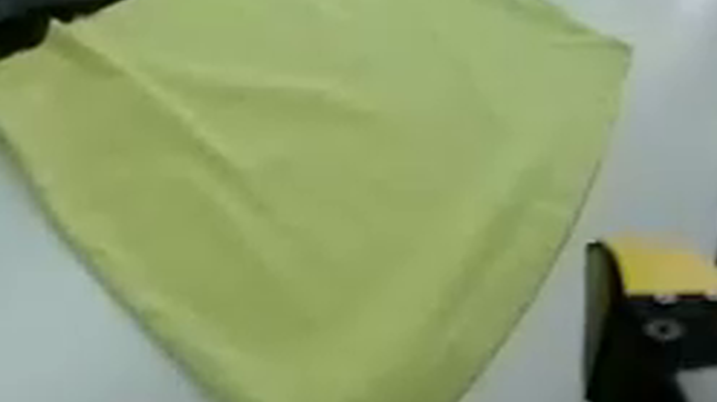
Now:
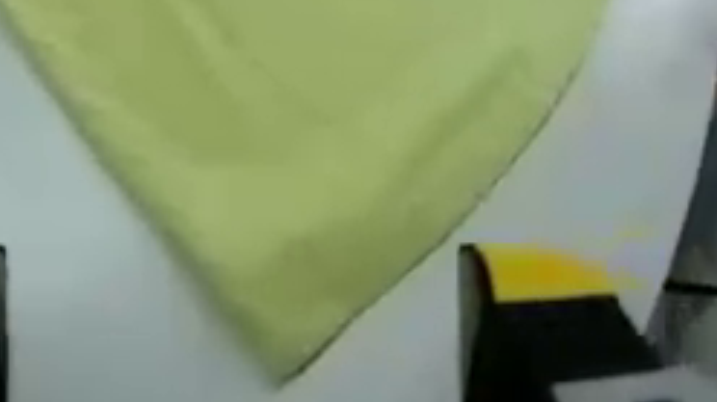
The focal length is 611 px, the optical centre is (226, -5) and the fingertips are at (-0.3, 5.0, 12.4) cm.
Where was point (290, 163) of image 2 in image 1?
[337, 330]
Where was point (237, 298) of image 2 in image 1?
out of view
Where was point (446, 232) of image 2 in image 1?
[481, 366]
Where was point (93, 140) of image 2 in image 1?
[160, 339]
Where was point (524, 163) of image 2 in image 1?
[551, 283]
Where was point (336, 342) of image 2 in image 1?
out of view
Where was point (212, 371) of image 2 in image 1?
out of view
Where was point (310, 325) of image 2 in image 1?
out of view
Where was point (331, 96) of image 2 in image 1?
[367, 256]
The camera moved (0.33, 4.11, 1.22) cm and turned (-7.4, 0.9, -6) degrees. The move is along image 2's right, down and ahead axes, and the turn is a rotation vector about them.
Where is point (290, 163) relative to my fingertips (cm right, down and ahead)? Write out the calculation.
Match in image 1: (337, 330)
Lens distortion: too large to triangulate
Estimated depth ≈ 19.0 cm
Right of the camera ≈ 2.1 cm
Down from the camera ≈ 5.4 cm
Offset = (right, down, depth) - fingertips = (2.1, 5.4, 19.0) - (-0.3, 5.0, 12.4) = (2.4, 0.4, 6.6) cm
Between the fingers? no
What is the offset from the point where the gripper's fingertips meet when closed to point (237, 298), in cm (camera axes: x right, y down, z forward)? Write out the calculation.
Match in image 1: out of view, so can't triangulate
Estimated depth ≈ 15.2 cm
Right of the camera ≈ 0.3 cm
Down from the camera ≈ 8.2 cm
Offset = (right, down, depth) - fingertips = (0.3, 8.2, 15.2) - (-0.3, 5.0, 12.4) = (0.6, 3.2, 2.8) cm
Between the fingers? no
